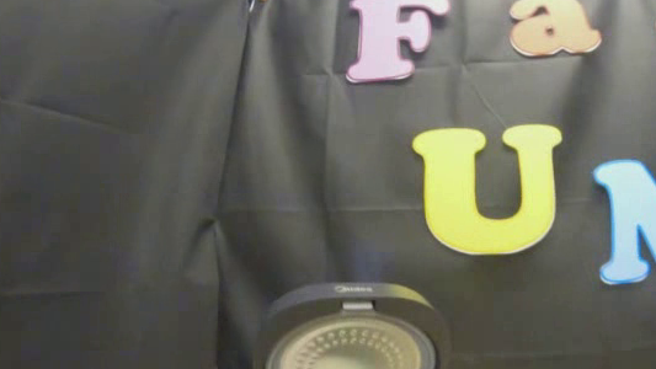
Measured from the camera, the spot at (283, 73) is 47 inches away.
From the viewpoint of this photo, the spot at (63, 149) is 28 inches away.
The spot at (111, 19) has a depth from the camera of 32 inches.
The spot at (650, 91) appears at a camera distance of 28 inches.
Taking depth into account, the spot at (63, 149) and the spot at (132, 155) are 8 inches apart.
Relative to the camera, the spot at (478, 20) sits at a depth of 39 inches.
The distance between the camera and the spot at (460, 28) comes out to 39 inches.
